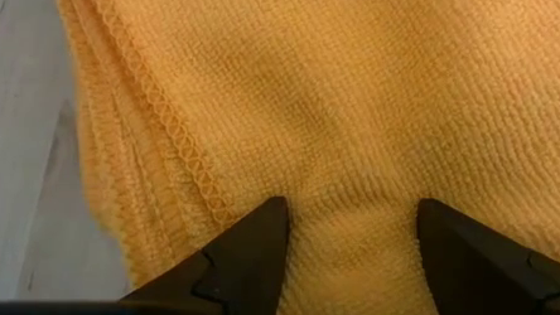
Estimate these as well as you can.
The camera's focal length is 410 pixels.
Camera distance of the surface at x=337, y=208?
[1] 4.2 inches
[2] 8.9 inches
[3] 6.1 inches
[1]
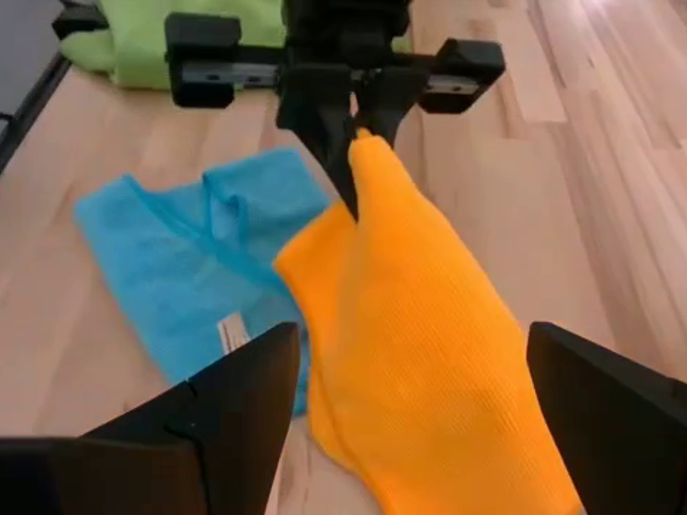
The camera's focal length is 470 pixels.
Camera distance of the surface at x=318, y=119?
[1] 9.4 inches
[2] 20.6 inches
[1]
